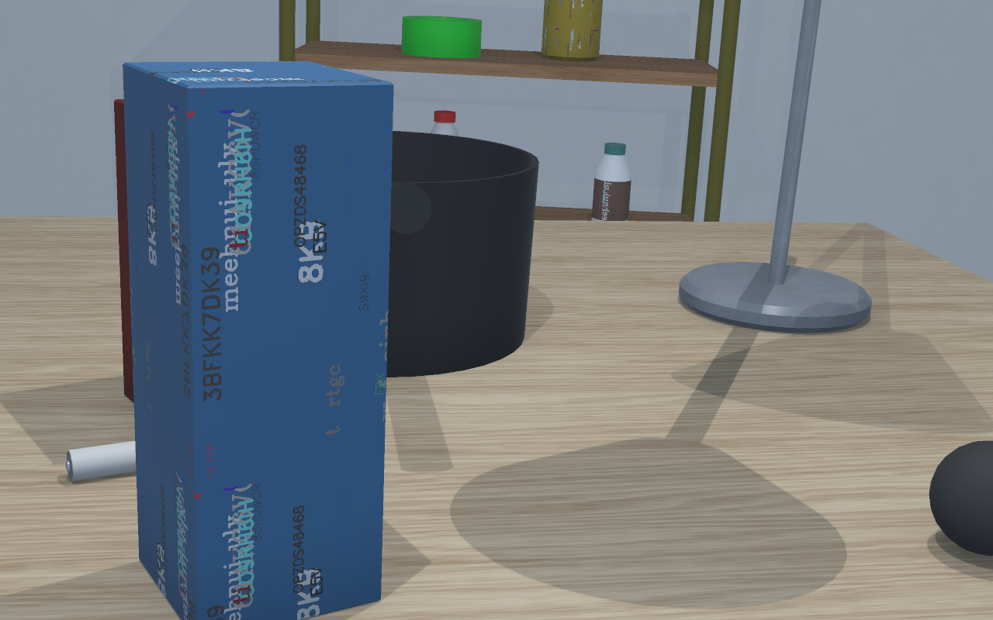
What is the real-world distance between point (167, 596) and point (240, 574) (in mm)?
45

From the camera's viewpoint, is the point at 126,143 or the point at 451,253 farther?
the point at 451,253

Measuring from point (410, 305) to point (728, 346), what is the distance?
0.225 m

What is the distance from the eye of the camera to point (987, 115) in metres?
3.220

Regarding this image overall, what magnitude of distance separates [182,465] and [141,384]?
1.97 inches

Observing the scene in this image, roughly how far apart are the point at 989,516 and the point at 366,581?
25.9 cm

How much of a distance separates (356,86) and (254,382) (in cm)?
10.7

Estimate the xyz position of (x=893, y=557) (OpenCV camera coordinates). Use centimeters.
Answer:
(17.0, 10.6, 54.9)

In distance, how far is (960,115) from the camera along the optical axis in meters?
3.220

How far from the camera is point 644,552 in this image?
54.2cm

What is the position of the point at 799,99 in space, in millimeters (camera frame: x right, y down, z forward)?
(216, -150, 911)

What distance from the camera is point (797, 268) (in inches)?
38.28

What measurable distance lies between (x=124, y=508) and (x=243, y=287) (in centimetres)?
18.0

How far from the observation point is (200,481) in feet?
1.438

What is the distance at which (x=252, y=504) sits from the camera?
451 mm

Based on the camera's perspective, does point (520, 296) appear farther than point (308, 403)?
Yes

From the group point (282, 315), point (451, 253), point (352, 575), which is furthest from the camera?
point (451, 253)

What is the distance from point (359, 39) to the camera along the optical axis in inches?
125.52

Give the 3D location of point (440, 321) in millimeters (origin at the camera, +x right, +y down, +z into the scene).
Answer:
(-33, 7, 741)

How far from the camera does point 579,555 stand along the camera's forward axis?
537mm

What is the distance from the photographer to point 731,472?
63.0cm

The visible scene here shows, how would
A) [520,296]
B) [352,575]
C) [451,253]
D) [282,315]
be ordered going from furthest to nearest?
[520,296] > [451,253] > [352,575] > [282,315]

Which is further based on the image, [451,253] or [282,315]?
[451,253]
